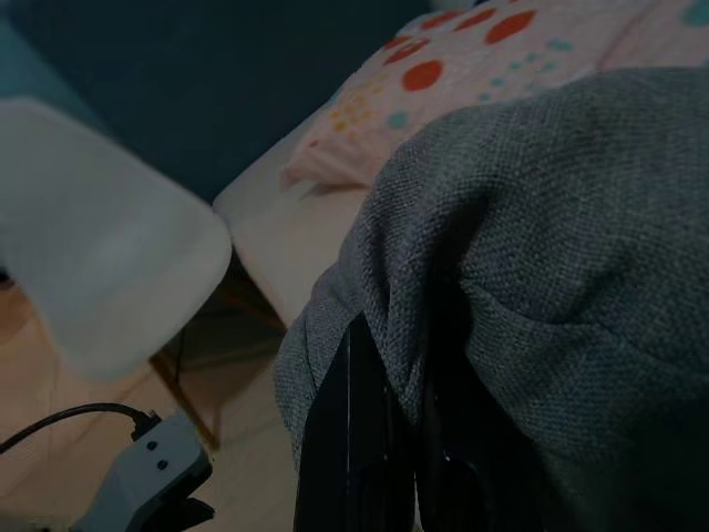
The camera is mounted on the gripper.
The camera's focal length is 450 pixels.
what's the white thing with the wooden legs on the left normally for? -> It looks like a chair, so it's for sitting on.
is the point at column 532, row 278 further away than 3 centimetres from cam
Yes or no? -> yes
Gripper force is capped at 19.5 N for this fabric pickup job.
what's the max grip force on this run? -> The grip force is capped at 19.5 N.
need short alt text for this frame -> Black gripper fingers at a piece of grey woven fabric beside a bed with dotted bedding in a dim room.
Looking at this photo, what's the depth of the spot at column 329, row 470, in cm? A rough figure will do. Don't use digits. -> seven centimetres
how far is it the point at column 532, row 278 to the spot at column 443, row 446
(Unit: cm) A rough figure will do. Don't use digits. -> three centimetres
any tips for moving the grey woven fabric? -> Grip a fold firmly, lift slowly, avoid snagging
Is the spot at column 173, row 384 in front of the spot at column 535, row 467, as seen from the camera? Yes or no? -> no
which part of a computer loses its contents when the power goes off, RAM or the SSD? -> RAM
